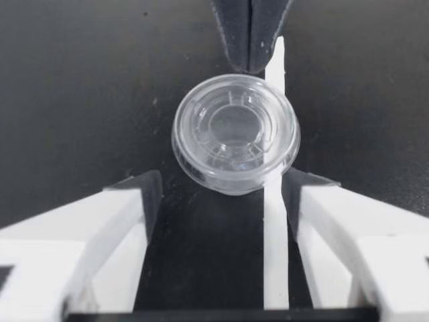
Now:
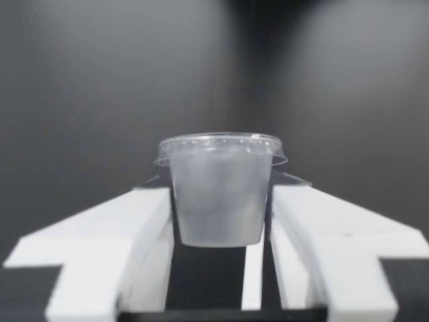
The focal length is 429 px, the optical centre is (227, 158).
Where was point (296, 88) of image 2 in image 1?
out of view
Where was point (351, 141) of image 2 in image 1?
out of view
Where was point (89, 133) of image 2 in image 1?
out of view
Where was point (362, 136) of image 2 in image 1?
out of view
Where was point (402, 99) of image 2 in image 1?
out of view
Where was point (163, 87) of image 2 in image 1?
out of view
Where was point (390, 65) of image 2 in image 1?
out of view
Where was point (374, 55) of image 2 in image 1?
out of view
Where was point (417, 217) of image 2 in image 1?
out of view
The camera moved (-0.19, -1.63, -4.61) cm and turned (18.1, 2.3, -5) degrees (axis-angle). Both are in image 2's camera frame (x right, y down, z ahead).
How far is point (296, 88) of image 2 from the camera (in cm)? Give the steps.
Match in image 1: out of view, so can't triangulate
Depth by eye ≈ 25.4 cm
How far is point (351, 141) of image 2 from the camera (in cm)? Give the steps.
Match in image 1: out of view, so can't triangulate
Depth by eye ≈ 24.7 cm
